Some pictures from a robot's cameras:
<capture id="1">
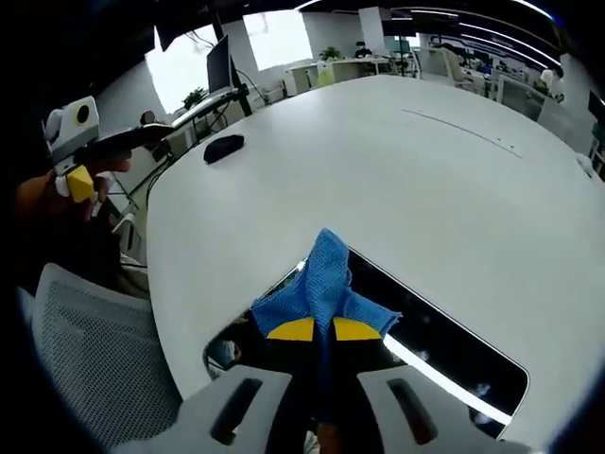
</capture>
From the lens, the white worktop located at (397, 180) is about 22 cm away.
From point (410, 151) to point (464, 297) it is 22 cm.
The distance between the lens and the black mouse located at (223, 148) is 38 cm.
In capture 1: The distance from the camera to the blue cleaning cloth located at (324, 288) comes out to 10 cm.
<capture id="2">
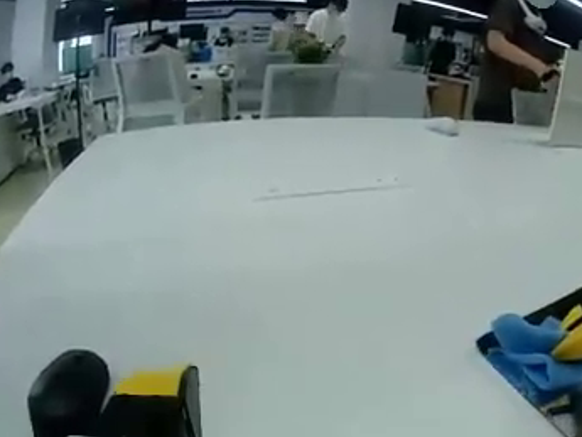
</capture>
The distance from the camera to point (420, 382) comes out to 27 cm.
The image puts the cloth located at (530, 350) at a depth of 24 cm.
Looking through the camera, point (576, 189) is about 66 cm away.
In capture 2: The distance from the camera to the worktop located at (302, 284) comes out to 41 cm.
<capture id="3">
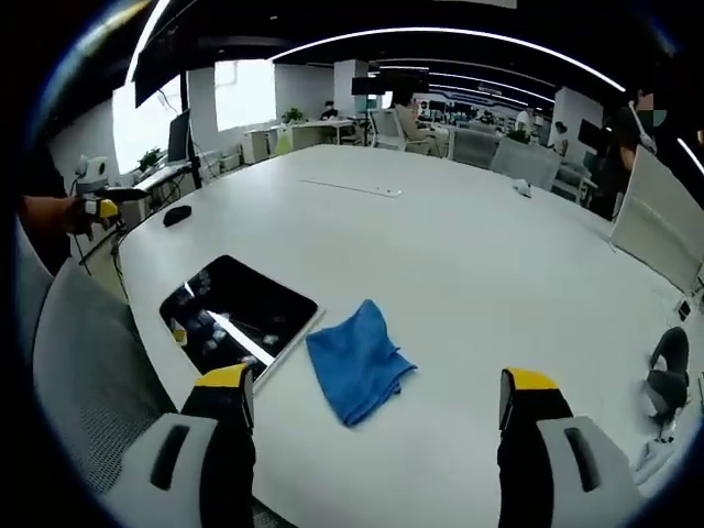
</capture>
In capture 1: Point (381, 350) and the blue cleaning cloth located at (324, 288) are 4 cm apart.
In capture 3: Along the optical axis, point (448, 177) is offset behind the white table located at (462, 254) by 38 cm.
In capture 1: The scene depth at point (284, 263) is 18 cm.
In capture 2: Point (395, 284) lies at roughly 40 cm from the camera.
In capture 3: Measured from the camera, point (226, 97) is 325 cm away.
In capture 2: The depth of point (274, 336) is 34 cm.
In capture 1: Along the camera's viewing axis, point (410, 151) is 26 cm out.
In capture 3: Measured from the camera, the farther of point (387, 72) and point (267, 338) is point (387, 72).
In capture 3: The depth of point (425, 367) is 21 cm.
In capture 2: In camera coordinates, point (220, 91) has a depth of 286 cm.
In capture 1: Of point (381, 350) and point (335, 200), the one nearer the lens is point (381, 350).
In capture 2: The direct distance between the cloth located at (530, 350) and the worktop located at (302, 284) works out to 25 cm.
